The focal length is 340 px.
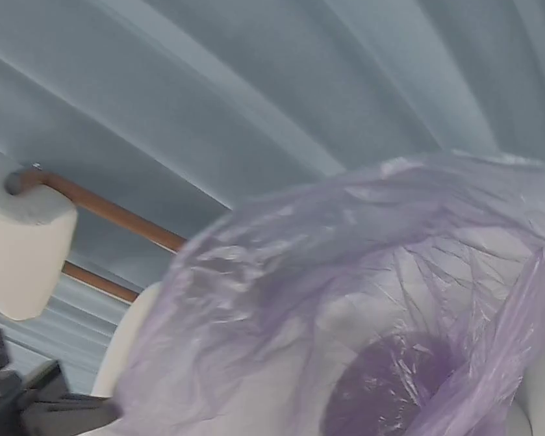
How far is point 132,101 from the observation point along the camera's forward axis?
0.521 m

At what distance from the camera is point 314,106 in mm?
456

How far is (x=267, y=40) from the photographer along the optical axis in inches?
16.58

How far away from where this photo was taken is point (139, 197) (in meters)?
0.683

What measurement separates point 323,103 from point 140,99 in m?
0.268

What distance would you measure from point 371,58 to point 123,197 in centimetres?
49.4

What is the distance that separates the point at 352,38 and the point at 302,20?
6.9 centimetres

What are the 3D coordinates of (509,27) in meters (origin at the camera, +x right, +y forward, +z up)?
(0.249, 0.329, 0.249)

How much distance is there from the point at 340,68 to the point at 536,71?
0.830 ft

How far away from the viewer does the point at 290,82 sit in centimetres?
44.1

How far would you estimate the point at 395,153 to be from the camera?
49.4 cm

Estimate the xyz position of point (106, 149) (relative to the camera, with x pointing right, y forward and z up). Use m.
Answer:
(-0.304, 0.646, 0.134)

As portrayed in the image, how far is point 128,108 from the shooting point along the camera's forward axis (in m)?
0.524

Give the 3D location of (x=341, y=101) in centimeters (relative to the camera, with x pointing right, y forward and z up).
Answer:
(8.4, 45.9, 15.8)

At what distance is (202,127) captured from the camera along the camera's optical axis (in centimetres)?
55.2

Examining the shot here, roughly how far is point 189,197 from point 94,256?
0.961 ft

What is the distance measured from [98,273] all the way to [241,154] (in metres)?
0.477

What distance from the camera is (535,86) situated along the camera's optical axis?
35.8cm
